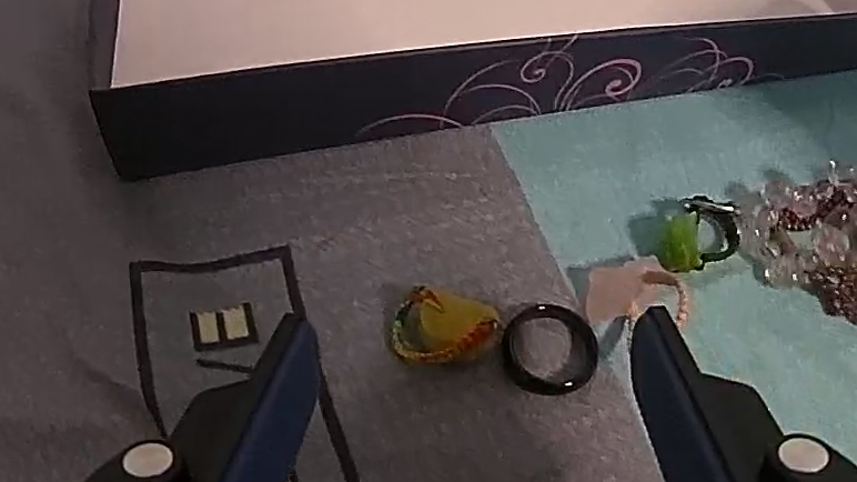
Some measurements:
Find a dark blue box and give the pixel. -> x=511, y=100
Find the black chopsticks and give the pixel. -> not found
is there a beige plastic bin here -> no
